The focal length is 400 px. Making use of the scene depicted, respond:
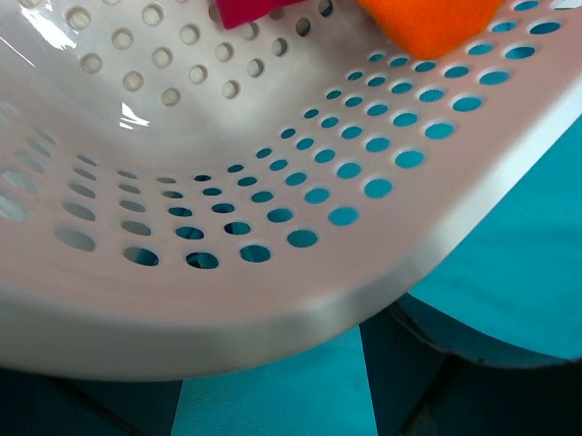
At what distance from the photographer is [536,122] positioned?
0.091 m

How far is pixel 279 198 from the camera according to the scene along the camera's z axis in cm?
10.9

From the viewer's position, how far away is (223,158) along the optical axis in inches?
5.45

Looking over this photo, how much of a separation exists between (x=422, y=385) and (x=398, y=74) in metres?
0.099

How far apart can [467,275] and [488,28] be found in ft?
0.487

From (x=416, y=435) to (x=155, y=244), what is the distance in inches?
2.52

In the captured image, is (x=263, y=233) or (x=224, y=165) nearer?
(x=263, y=233)

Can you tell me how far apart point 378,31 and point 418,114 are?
0.058 metres

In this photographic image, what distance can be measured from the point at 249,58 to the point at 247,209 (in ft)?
0.215

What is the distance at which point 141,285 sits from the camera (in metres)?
0.066

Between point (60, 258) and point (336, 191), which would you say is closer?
point (60, 258)

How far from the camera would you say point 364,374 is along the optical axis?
0.691 feet

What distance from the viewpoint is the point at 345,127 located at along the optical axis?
0.413ft

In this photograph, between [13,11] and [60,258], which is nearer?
[60,258]

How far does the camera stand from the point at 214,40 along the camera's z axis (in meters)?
0.135

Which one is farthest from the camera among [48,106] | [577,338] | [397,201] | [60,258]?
[577,338]

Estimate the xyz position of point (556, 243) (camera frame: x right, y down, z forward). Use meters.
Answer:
(0.179, 0.018, 0.268)

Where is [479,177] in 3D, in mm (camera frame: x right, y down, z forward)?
(41, -9, 87)

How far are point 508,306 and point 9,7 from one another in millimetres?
290

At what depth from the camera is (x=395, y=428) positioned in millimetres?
92

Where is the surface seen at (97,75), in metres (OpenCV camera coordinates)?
(-0.059, -0.043, 0.122)

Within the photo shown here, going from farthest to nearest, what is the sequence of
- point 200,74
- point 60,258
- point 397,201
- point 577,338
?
point 577,338
point 200,74
point 397,201
point 60,258

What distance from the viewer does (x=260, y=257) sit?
0.290ft
